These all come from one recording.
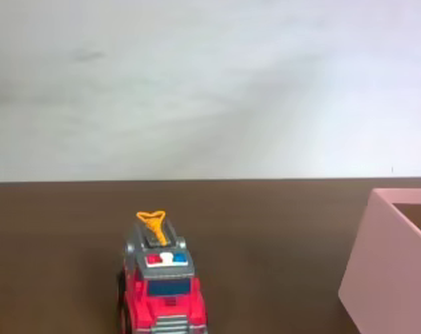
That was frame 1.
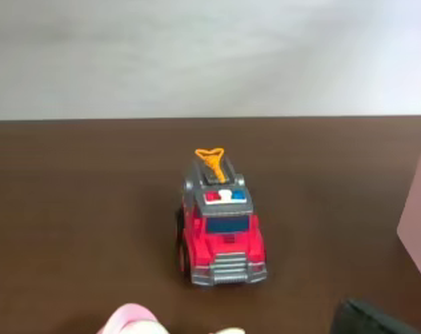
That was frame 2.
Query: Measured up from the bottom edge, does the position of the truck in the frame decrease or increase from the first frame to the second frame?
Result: increase
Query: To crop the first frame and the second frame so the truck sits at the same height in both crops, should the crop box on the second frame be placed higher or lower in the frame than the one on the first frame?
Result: higher
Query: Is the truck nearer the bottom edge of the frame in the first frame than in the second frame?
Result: yes
